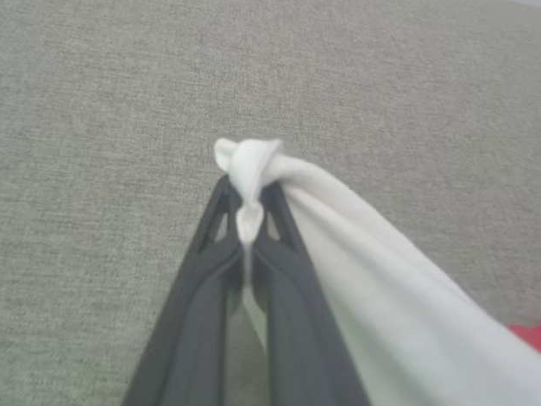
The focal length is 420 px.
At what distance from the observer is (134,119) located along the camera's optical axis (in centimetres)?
18.2

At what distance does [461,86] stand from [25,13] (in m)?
0.249

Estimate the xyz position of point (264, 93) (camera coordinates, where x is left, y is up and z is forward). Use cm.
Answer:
(0.3, 5.5, 21.0)

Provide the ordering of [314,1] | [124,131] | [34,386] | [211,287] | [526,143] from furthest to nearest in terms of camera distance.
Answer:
1. [314,1]
2. [526,143]
3. [124,131]
4. [34,386]
5. [211,287]

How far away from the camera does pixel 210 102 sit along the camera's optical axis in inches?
7.79

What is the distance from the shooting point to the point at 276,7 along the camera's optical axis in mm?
265

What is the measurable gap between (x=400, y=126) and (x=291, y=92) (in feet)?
0.194

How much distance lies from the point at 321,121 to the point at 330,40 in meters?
0.076

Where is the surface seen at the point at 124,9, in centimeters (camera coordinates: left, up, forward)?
(8.4, 11.0, 23.0)

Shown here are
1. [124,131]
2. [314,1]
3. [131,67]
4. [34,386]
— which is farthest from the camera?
[314,1]

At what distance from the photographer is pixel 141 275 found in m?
0.146

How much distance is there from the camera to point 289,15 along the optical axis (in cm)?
26.1

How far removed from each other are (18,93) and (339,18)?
197mm

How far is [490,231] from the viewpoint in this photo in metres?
0.189

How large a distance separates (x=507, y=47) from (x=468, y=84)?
0.078 m

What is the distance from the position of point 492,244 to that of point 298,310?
0.485 ft

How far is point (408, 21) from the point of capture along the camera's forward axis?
28.6cm

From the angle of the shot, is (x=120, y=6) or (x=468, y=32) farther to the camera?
(x=468, y=32)

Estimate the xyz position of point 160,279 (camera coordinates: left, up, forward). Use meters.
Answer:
(0.037, -0.026, 0.146)

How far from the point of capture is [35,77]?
0.184m

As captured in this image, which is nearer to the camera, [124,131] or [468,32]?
[124,131]

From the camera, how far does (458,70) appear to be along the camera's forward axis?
0.259 metres

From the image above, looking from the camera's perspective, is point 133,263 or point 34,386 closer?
point 34,386
